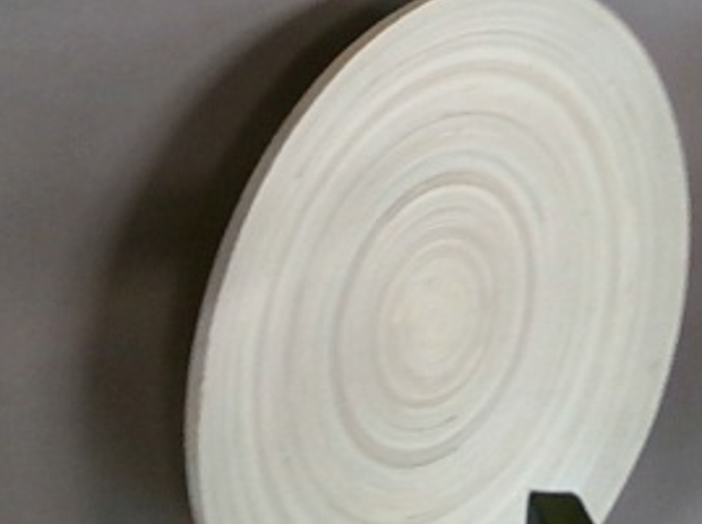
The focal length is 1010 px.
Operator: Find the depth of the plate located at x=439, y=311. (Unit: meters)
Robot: 0.444 meters
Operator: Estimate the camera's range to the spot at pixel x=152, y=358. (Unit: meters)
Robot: 0.366 meters
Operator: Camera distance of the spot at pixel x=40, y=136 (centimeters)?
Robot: 31.4 centimeters
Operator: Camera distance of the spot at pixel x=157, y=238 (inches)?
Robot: 14.0 inches
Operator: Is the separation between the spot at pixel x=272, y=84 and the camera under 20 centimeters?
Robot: No
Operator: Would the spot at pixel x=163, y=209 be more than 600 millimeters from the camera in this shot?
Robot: No
